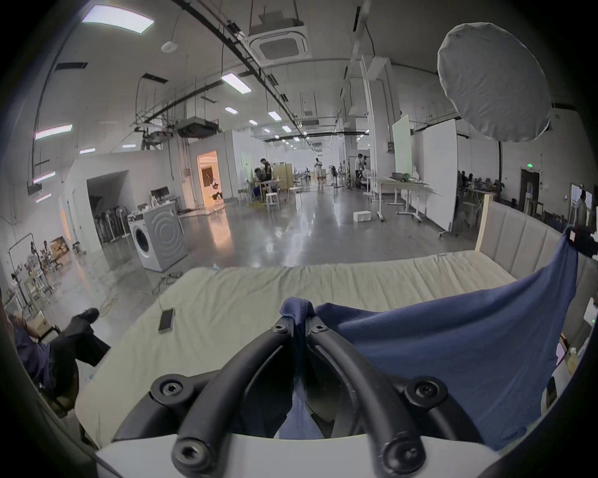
* **viewer distance to the point at (231,173) (feet):** 20.9
* **farther from camera (the point at (325,258) vs the point at (335,244)):** point at (335,244)
* **the point at (242,205) to the point at (243,226) dist (feet):** 8.2
* **distance from the point at (231,173) to the point at (325,258) (feet):** 19.6
* **the point at (243,226) camera range (feet):** 11.9
* **foreground pick, the point at (238,235) vs the point at (242,205):** point at (238,235)
* **3D dist the point at (318,137) to the point at (335,244) (feet):** 19.2
